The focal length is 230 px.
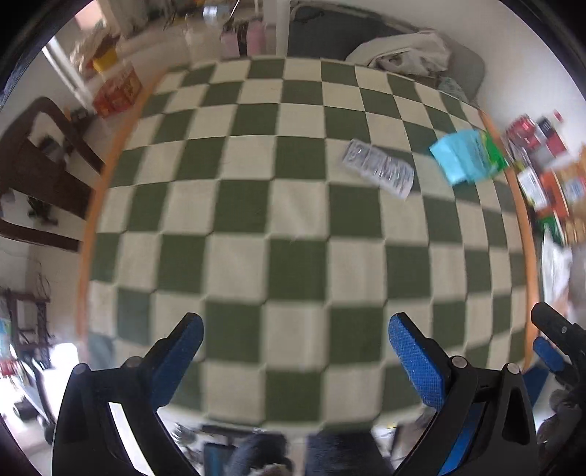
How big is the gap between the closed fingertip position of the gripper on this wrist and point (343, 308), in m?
0.135

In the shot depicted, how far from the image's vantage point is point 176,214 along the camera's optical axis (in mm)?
263

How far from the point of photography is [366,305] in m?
0.251

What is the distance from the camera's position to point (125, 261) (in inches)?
9.62

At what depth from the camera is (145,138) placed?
29.0cm

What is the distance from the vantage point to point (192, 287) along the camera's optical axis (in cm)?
24.4

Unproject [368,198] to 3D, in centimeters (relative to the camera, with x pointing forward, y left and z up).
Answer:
(28.0, -9.8, 6.7)

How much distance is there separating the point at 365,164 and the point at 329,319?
215mm

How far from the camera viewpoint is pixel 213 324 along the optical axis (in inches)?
9.29

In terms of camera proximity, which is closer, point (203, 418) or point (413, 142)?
point (203, 418)

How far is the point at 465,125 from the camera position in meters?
0.346

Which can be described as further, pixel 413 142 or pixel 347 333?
pixel 413 142

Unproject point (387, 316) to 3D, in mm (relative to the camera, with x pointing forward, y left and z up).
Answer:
(249, -113, -82)

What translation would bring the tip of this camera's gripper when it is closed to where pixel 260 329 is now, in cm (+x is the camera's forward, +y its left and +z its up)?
(10.8, 3.9, -5.6)

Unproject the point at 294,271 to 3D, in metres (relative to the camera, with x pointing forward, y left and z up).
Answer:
(0.255, 0.001, -0.026)

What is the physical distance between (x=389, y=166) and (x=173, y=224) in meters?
0.313

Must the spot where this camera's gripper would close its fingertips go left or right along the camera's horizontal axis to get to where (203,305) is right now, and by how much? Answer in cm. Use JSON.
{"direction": "left", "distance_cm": 10.6}

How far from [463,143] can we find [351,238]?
28.8 centimetres

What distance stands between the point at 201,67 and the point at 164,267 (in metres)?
0.441

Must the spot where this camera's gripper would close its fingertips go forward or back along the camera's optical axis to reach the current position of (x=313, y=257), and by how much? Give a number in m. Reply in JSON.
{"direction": "forward", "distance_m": 0.129}

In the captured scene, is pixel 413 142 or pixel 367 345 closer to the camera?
pixel 367 345

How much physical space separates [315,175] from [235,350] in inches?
9.42

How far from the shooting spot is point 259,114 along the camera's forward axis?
0.305m

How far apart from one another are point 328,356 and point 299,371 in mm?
38

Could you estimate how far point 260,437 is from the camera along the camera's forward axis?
202 mm
